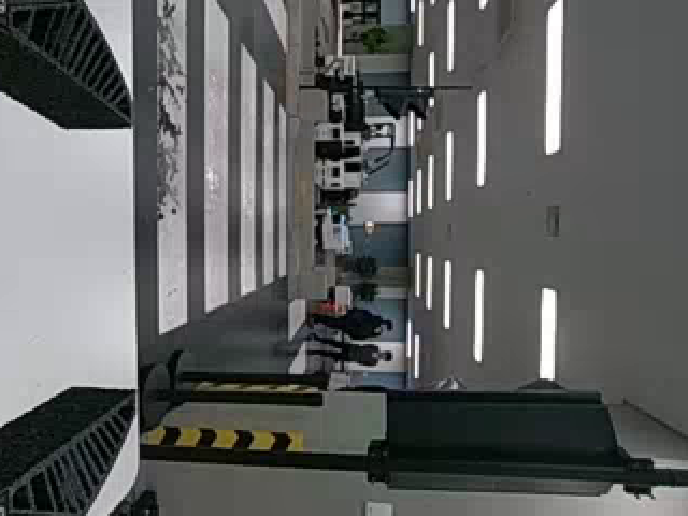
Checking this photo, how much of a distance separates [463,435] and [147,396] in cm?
153.3

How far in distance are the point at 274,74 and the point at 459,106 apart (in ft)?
12.476

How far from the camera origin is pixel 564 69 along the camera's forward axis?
392.8 cm

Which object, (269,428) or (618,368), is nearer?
(269,428)

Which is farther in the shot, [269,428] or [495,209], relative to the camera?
[495,209]

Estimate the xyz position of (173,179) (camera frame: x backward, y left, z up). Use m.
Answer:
(-2.600, 0.979, 0.448)

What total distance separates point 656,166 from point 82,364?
3.066 m

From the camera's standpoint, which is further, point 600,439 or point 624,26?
point 624,26

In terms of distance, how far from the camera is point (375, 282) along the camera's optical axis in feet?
41.025

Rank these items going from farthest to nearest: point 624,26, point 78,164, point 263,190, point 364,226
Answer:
point 364,226, point 263,190, point 624,26, point 78,164

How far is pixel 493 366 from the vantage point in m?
5.832

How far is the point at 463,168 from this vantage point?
767.9 cm

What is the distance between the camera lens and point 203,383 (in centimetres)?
294.6

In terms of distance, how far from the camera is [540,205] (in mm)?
4415

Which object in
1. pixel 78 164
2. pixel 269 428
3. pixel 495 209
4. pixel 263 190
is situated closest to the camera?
pixel 78 164

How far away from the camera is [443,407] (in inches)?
63.06

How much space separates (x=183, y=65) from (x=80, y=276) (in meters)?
2.562

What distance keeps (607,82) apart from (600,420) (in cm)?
258.7

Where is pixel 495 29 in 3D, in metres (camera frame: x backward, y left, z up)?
(-5.803, -1.836, 2.798)

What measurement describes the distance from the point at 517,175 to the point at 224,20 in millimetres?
3323

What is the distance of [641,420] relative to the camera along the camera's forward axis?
2672 millimetres

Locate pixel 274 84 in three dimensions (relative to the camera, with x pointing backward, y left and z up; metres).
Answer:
(-5.503, 0.841, 2.064)

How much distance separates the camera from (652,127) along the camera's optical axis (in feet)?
9.092
